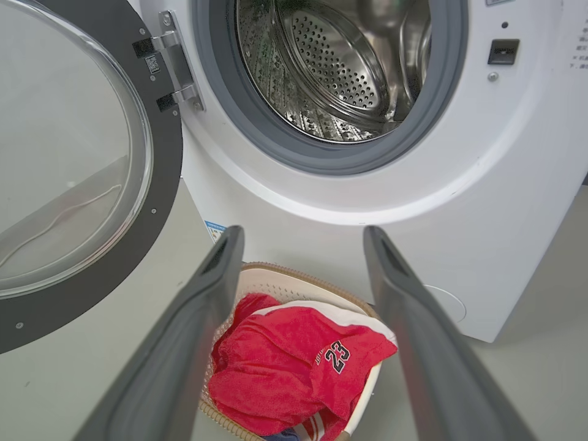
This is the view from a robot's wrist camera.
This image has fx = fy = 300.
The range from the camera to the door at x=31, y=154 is 35 cm.
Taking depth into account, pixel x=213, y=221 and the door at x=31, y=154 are 35 cm apart.
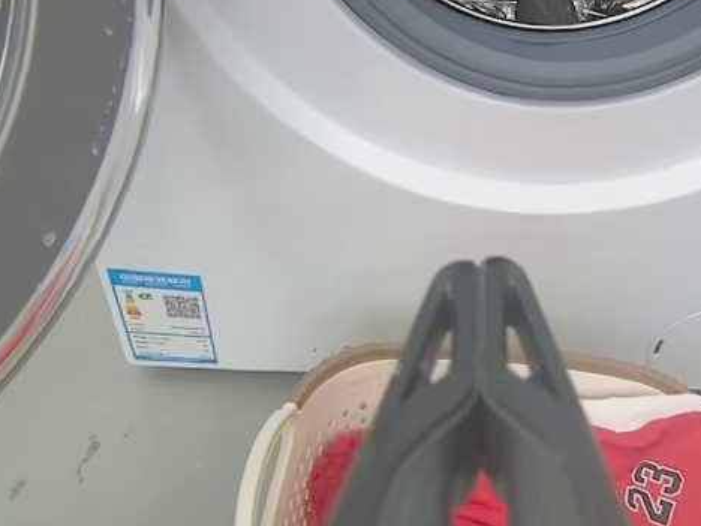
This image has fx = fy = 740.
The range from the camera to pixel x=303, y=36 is 46 cm.
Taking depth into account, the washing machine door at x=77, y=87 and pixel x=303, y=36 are 18 cm apart.
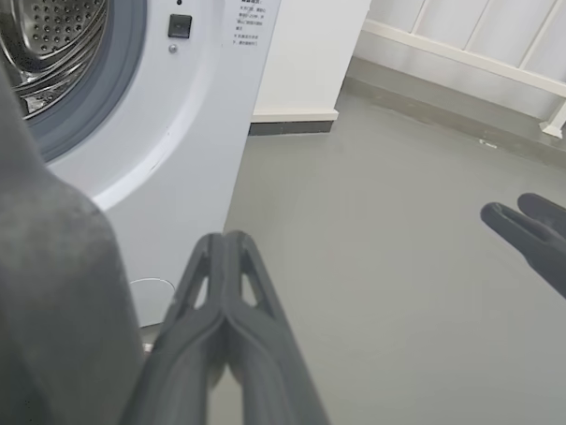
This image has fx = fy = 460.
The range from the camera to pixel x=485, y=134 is 174 cm.
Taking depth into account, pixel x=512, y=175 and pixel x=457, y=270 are 63 cm apart.
